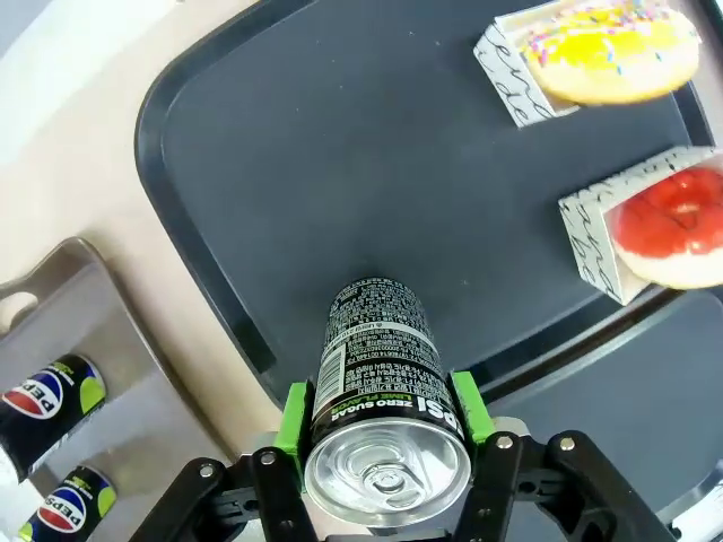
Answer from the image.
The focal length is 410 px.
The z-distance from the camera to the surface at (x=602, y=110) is 20.2 centimetres.
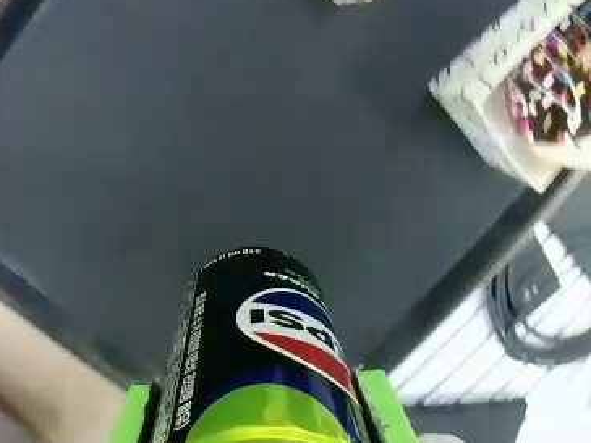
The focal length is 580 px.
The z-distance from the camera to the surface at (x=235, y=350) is 12.2 centimetres.
